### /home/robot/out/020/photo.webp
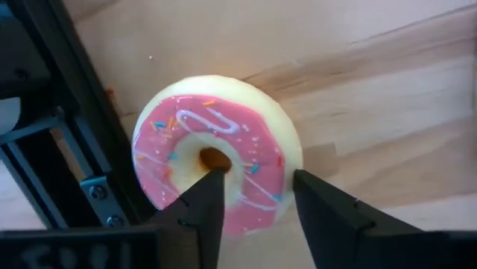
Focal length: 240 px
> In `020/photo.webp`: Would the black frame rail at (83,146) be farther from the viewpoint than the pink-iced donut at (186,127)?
yes
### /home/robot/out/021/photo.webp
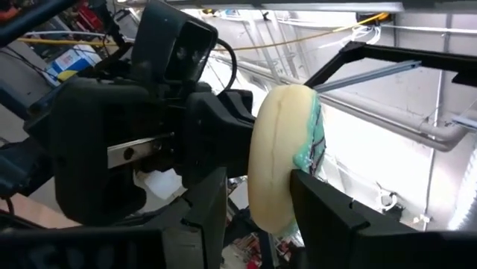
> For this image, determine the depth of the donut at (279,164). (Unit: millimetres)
roughly 108 mm
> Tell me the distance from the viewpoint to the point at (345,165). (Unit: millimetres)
roughly 4013 mm
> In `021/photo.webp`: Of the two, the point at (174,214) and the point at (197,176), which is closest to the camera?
the point at (174,214)
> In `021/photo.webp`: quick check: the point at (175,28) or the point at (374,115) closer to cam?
the point at (175,28)
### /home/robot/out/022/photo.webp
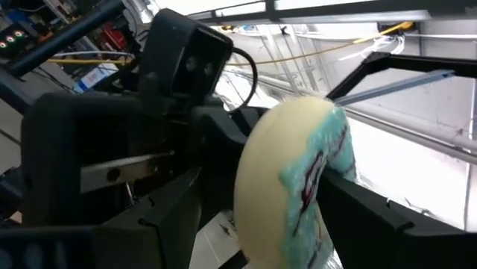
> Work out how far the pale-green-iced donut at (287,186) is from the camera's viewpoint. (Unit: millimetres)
roughly 80 mm
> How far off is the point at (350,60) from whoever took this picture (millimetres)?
roughly 2580 mm
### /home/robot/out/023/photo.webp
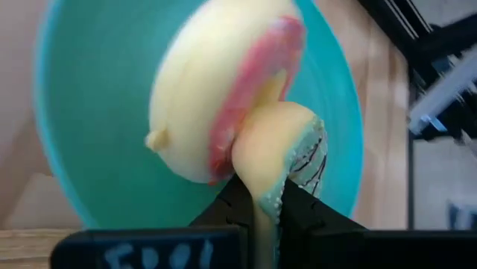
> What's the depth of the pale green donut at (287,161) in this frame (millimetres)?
roughly 85 mm
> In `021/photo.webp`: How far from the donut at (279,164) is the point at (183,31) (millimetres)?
roughly 113 mm
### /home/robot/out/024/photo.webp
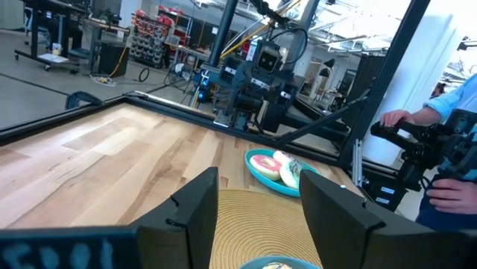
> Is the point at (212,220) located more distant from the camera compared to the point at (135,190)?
no
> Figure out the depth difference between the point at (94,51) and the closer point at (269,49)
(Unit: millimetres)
roughly 2742 mm
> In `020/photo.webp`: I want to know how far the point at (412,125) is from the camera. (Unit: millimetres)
roughly 111 mm
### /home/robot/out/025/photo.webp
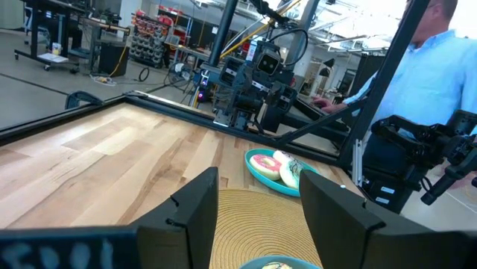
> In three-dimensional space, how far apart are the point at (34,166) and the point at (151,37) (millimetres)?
roughly 4036 mm
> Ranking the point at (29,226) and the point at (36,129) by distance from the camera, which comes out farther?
the point at (36,129)
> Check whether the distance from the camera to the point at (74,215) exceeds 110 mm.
yes
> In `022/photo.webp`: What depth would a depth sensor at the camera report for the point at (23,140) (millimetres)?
roughly 81 mm
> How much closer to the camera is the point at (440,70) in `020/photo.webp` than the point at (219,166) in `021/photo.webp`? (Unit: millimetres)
51 mm
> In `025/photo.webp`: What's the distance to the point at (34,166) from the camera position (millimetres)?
roughly 310 mm
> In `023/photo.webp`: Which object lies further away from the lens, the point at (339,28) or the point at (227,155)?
the point at (339,28)
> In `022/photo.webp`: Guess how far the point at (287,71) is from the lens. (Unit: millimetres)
roughly 3640 mm
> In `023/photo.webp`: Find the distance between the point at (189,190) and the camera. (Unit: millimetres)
roughly 127 mm
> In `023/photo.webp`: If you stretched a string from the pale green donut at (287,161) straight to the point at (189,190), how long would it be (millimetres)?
roughly 63 mm
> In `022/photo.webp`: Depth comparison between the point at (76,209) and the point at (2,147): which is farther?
the point at (2,147)
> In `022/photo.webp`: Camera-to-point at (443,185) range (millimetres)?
roughly 2786 mm
